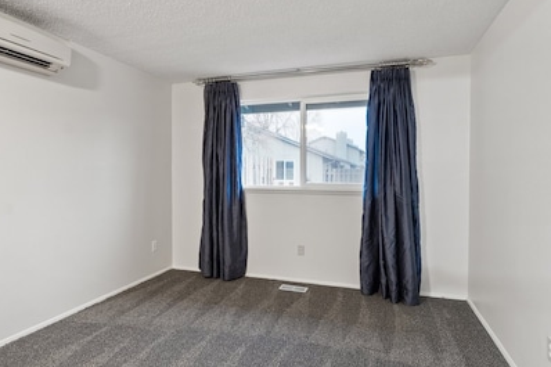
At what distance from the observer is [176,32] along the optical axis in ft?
7.79

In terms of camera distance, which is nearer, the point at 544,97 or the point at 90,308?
the point at 544,97

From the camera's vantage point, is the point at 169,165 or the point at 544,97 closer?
the point at 544,97

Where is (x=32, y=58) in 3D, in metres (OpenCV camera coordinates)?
(-1.67, -0.86, 2.15)

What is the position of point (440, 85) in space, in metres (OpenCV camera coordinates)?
(1.54, -0.92, 2.97)

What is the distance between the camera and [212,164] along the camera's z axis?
3.51 meters

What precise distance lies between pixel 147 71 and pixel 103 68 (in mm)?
524

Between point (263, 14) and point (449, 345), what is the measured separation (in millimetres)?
2531

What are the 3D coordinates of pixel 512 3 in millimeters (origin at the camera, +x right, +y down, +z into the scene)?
(1426, -1087, 1918)

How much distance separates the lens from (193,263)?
383cm

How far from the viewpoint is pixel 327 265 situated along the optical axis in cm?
334

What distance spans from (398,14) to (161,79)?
2597 mm

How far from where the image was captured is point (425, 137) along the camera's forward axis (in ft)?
9.96

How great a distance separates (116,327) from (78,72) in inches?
81.8

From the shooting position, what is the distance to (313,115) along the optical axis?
11.1 ft

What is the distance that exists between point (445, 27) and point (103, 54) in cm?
287

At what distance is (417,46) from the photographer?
2684 millimetres

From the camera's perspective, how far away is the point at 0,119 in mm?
2104

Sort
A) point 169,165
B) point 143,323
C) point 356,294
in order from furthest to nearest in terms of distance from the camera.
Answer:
point 169,165
point 356,294
point 143,323

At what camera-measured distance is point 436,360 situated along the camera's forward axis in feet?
6.56

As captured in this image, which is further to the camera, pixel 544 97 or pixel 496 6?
pixel 496 6

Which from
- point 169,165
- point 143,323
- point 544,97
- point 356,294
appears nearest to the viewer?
point 544,97

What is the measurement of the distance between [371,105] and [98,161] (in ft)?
8.44
